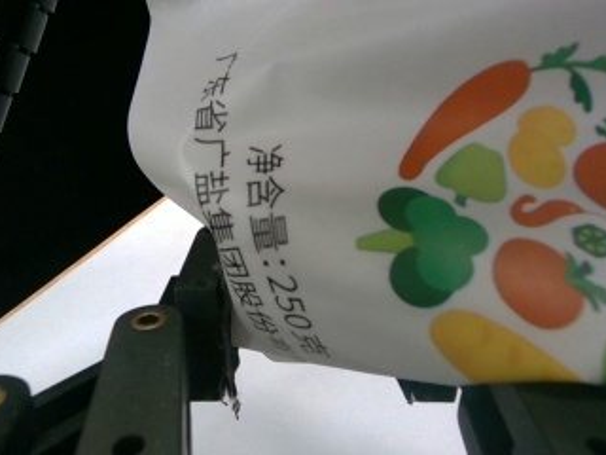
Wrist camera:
- Is the gap between the camera and the point at x=241, y=182 smaller than 0.16 metres? Reply YES or NO.
- YES
- How far off is the point at x=358, y=55 from whoever took this picture?
- Roughly 0.061 metres
- the depth at the point at x=205, y=421?
- Roughly 0.220 metres
- Report the depth value at the point at x=71, y=182.
- Roughly 0.552 metres
